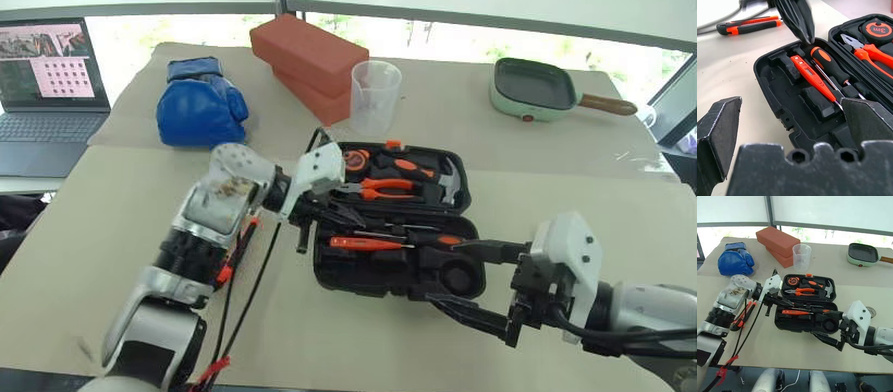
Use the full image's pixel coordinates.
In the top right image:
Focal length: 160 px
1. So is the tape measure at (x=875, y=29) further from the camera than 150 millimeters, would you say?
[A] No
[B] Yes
[B] Yes
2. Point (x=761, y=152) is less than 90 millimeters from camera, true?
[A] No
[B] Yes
[B] Yes
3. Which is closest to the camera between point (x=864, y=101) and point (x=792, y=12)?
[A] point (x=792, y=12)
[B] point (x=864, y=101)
[B] point (x=864, y=101)
